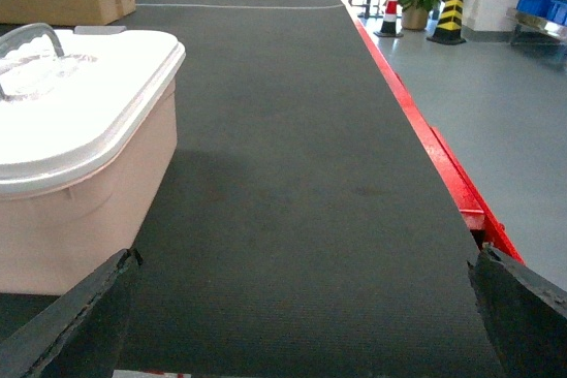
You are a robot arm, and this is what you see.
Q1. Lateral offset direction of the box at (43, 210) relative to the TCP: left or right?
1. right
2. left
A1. 2. left

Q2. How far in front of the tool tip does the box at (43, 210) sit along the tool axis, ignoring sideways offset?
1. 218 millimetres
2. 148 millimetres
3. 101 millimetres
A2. 2. 148 millimetres

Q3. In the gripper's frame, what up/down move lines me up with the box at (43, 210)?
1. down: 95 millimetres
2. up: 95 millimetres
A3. 1. down: 95 millimetres

